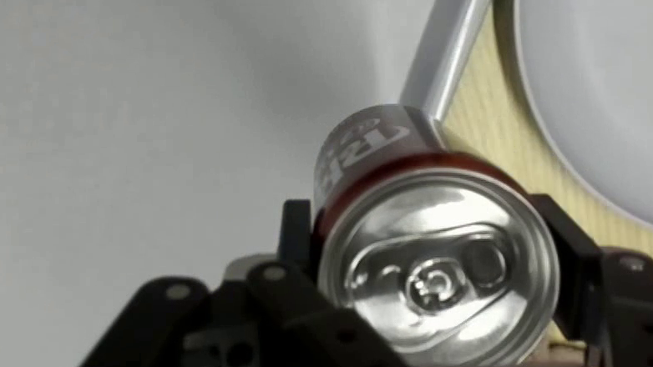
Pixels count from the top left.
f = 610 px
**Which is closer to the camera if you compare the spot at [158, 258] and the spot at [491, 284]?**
spot at [491, 284]

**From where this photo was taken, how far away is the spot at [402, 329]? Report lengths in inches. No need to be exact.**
6

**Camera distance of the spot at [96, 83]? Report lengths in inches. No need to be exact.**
11

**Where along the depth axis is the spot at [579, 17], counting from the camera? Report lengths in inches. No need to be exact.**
11

